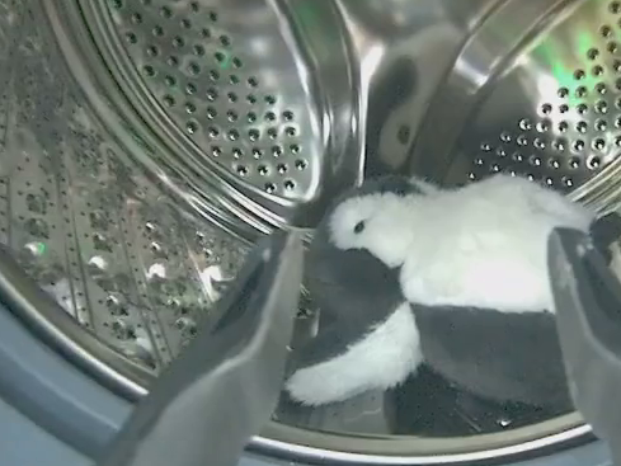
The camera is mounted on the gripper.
**Tell me the distance from the camera to the point at column 353, row 445. Report lengths in centimetres.**
25.4 cm

**Tell me the distance from the camera to the point at column 295, row 448. Report lengths in centimetres.**
25.9 cm

**Tell me the distance from the camera to the point at column 3, row 337. Report lengths in centimetres.**
24.0 cm

**Tell me the distance from the camera to the point at column 47, row 406. Report lengths in centimetres.**
23.8 cm

**Tell me the distance from the camera to the point at column 373, row 456. Report lengths in centimetres.**
25.1 cm

